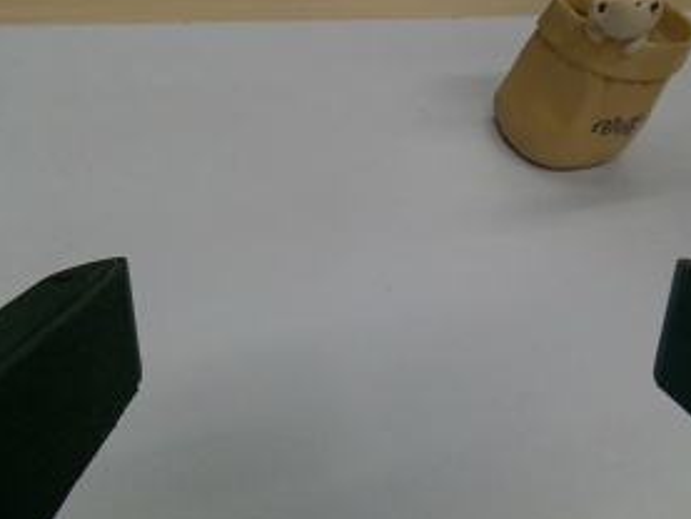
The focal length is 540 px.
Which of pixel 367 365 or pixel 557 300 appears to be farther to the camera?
pixel 557 300

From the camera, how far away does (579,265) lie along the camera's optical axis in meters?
0.259

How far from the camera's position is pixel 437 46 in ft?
1.248

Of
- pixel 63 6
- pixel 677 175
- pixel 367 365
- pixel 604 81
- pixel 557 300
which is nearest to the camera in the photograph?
pixel 367 365

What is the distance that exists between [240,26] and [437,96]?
0.136 m

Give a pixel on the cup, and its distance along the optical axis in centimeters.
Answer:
[592, 78], 26.6 centimeters

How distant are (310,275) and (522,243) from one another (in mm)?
108

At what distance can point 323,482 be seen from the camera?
0.569 feet

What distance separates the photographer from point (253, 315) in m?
0.212

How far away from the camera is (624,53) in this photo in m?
0.254

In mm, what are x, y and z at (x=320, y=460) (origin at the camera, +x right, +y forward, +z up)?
(-8, 178, -67)

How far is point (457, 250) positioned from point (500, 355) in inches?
2.24

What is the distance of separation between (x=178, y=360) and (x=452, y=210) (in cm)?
15.0

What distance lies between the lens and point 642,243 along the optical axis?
0.911 ft

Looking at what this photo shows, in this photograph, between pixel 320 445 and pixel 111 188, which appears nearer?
pixel 320 445

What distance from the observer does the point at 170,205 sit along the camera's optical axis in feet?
0.797

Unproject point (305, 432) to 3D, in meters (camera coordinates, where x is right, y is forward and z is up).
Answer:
(-0.014, 0.184, -0.059)

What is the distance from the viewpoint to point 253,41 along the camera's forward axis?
345mm
